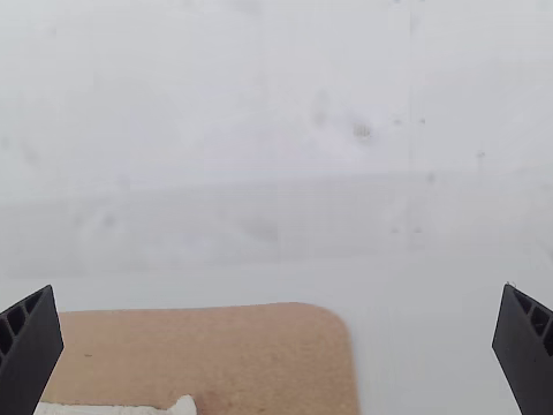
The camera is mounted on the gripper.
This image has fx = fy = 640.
<question>which one is more distant the point at (156, 249) or the point at (202, 17)</question>
<answer>the point at (156, 249)</answer>
<question>Which is at less depth: the point at (410, 247) or the point at (309, 333)?</question>
<answer>the point at (309, 333)</answer>
<question>At what distance from the camera does the point at (437, 90) appear? A rough figure will do.</question>
<answer>around 72 centimeters</answer>
<question>How far off is the point at (146, 70) from whoever took this picture? A rough figure will do.</question>
<answer>around 71 centimeters</answer>
<question>distance the point at (156, 249) and the point at (146, 70)
A rough figure will do.</question>
<answer>around 25 centimeters</answer>
<question>The point at (410, 247) is how far from the point at (292, 226)? A rough figure will do.</question>
<answer>around 16 centimeters</answer>
